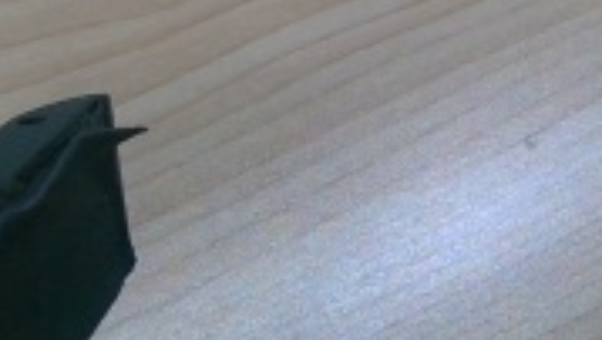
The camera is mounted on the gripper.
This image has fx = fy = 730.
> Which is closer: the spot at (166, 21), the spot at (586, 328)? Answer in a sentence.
The spot at (586, 328) is closer to the camera.
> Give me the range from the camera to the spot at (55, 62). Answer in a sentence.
The camera is 0.165 metres from the spot at (55, 62).
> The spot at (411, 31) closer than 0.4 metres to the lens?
yes
